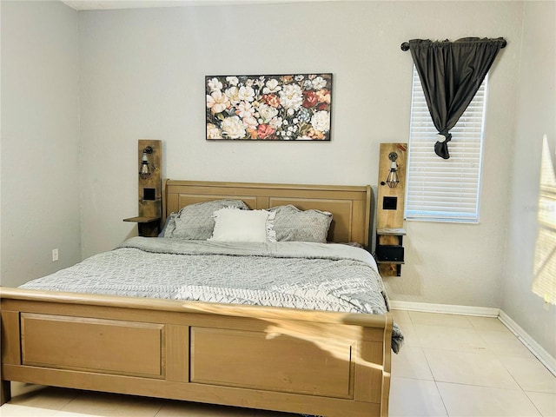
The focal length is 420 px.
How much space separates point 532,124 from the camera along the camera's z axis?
317cm

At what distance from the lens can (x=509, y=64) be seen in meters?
3.46

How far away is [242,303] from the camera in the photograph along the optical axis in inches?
78.8

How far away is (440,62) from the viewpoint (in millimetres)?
3484

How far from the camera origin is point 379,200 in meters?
3.67

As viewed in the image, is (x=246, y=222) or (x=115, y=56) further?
(x=115, y=56)

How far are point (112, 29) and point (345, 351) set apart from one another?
3.66 metres

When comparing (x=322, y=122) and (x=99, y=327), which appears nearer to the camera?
(x=99, y=327)

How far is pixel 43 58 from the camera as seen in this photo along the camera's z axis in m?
3.59

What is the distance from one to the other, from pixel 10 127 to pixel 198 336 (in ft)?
8.10

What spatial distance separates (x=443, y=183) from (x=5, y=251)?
3.66 metres

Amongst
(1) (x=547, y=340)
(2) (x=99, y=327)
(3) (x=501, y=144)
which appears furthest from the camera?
(3) (x=501, y=144)

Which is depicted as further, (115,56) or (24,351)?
(115,56)

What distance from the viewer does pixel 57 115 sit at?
12.4ft

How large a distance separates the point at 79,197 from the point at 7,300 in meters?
2.20

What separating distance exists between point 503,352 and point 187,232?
99.7 inches

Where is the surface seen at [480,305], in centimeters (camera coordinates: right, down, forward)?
(178, 85, 367)

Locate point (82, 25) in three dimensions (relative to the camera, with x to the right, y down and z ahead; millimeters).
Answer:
(-1884, -1759, 4016)

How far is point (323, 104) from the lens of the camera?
3.69m

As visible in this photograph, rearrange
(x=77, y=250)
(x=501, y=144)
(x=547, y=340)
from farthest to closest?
(x=77, y=250), (x=501, y=144), (x=547, y=340)

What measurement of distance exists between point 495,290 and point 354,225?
1.35 metres

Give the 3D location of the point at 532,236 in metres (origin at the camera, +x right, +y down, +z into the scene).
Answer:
(1.87, 0.21, 3.06)

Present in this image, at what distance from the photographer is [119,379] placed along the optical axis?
206 cm
